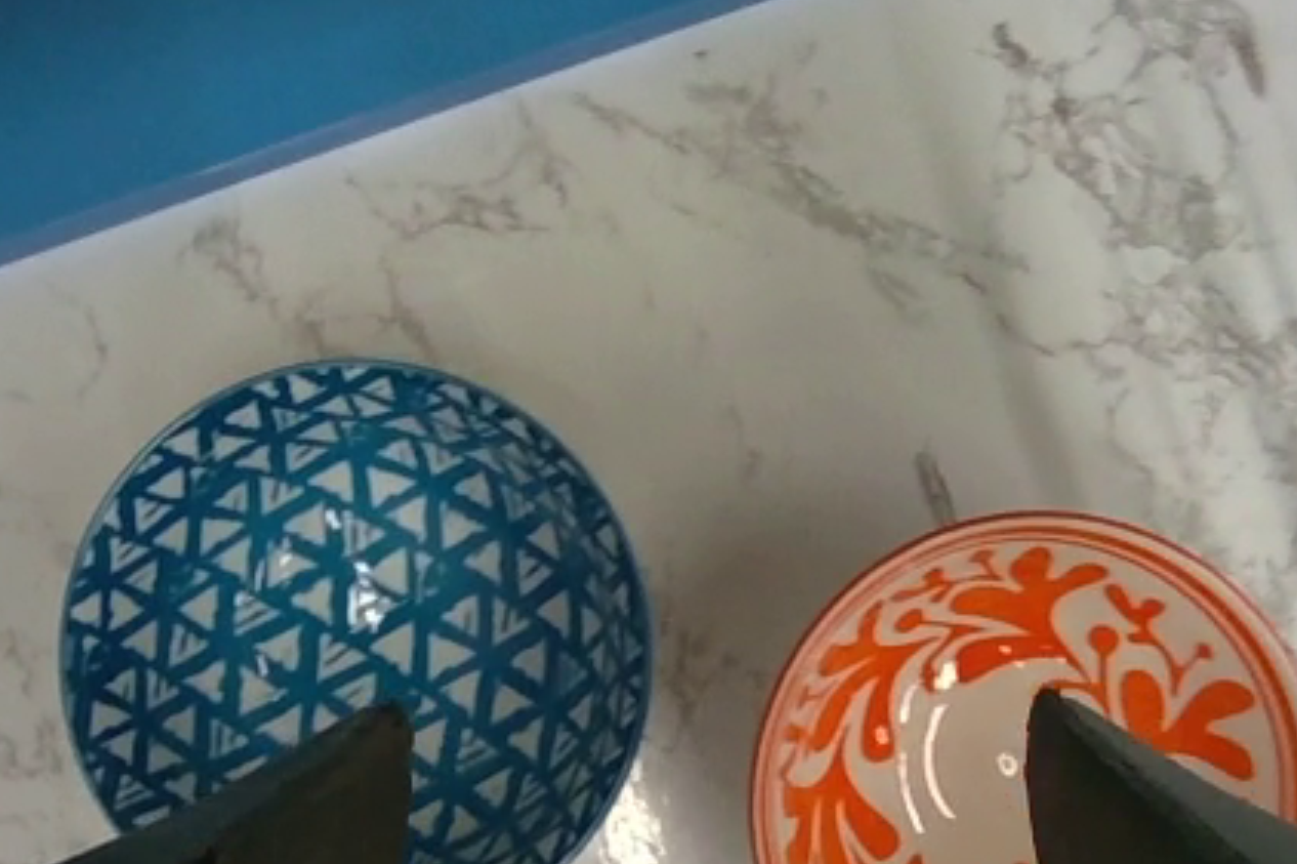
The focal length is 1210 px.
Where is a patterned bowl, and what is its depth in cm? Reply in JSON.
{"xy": [345, 539], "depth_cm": 28.0}
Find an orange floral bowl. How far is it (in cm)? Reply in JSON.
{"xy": [889, 825], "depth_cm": 27.7}
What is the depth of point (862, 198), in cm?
29.5
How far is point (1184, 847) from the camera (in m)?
0.097
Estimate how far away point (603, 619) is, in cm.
26.0
